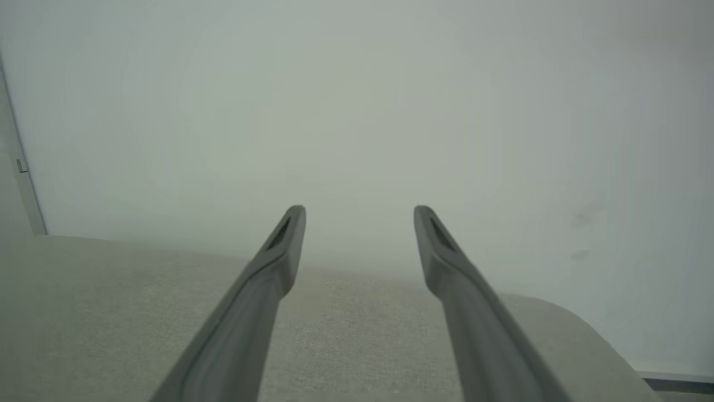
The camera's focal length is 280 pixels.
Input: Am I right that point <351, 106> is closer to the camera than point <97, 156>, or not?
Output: yep
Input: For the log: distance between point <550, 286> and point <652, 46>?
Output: roughly 50.6 centimeters
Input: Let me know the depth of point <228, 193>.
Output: Roughly 65.3 centimeters from the viewpoint.
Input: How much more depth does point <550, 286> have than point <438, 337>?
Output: by 25.9 centimeters
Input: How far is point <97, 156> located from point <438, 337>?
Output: It comes to 87.9 centimeters.
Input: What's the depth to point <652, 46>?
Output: Close to 46.5 centimeters.
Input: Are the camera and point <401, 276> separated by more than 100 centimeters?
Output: nope
